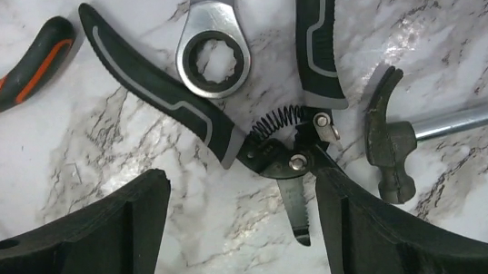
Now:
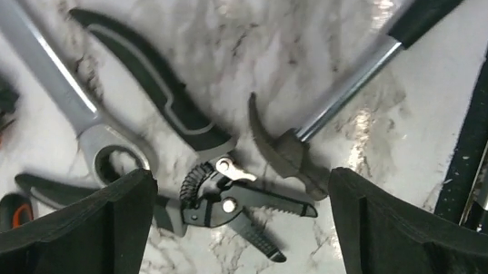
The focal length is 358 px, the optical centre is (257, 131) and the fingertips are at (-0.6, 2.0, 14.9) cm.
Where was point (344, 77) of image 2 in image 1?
[478, 103]
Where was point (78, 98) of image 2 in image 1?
out of view
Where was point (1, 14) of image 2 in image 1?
out of view
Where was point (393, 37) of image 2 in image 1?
out of view
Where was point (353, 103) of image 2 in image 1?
[469, 131]
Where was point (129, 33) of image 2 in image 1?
out of view
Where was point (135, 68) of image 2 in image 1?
out of view
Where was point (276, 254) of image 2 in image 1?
[305, 236]
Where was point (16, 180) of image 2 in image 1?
[81, 7]
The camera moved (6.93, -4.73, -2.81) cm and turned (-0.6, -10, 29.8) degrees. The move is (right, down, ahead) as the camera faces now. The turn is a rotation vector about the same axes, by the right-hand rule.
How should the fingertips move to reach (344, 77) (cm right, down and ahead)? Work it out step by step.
Same point in image 1: (478, 103)
Lens distortion: small
Without the rotation = (478, 103) rotated by (0.6, 10, -29.8) degrees = (521, -42)
Shift in x = 521 - 344 = 177 px
Pixels from centre = 521 - 257 = 264 px
Depth = (focal length · move right - pixels from centre · move ahead) / shift = (358 · 6.93 - 264 · (-2.81)) / 177 = (2480.94 - (-741.84)) / 177 = 3222.78 / 177 = 18.2 cm
Right of the camera = (x - centre x) · depth / focal length = (344 - 257) · 18.2 / 358 = 4.4 cm
Down from the camera = (y - centre y) · depth / focal length = (77 - 131) · 18.2 / 358 = -2.7 cm
From the fingertips = (right, down, depth) - fingertips = (4.4, -2.7, 18.2) - (-0.6, 2.0, 14.9) = (5.0, -4.7, 3.3) cm
If I closed now, would that point be between the fingertips? no
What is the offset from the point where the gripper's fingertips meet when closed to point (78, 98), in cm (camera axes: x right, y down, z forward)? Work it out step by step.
Same point in image 1: out of view, so can't triangulate
Depth by eye ≈ 18.8 cm
Right of the camera = (x - centre x) · depth / focal length = (78 - 257) · 18.8 / 358 = -9.4 cm
Down from the camera = (y - centre y) · depth / focal length = (98 - 131) · 18.8 / 358 = -1.7 cm
From the fingertips = (right, down, depth) - fingertips = (-9.4, -1.7, 18.8) - (-0.6, 2.0, 14.9) = (-8.8, -3.7, 3.9) cm
If I closed now, would that point be between the fingertips? no
